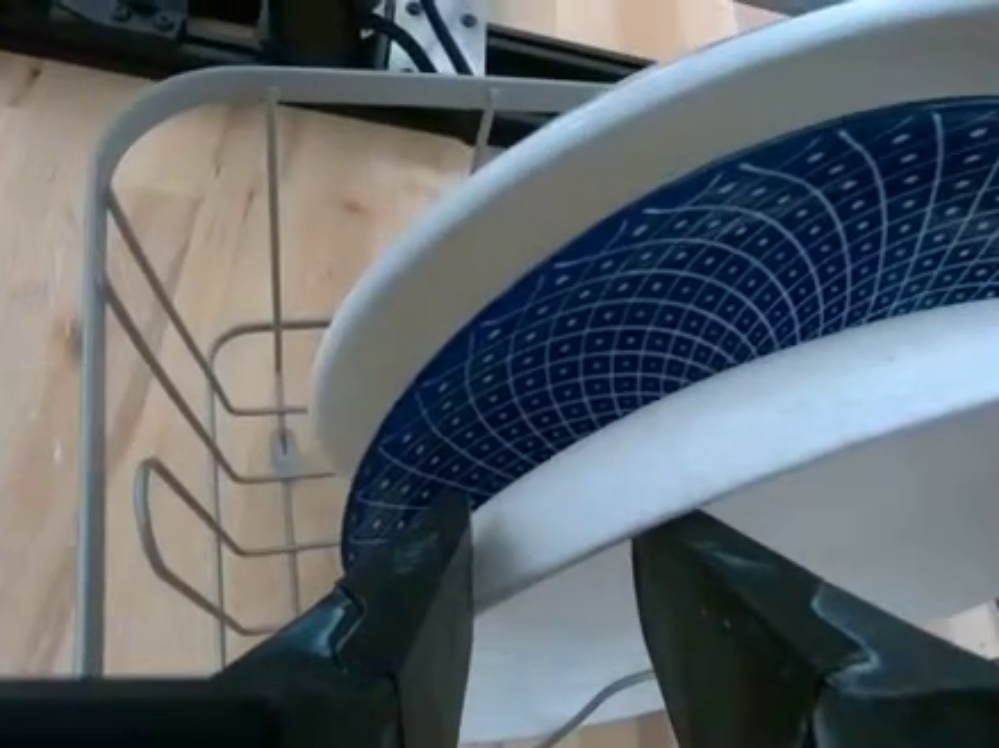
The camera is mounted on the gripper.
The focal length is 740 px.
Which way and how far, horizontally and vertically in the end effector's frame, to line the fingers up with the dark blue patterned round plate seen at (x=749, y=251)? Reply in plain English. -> To line the gripper up with the dark blue patterned round plate seen at (x=749, y=251) in its own frame, it should move 3.7cm right and 3.6cm up.
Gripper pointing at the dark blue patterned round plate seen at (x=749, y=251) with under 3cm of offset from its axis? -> no
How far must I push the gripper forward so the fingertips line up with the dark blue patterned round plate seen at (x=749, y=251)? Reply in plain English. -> To be level with the dark blue patterned round plate seen at (x=749, y=251), the gripper must still advance 3.5cm.
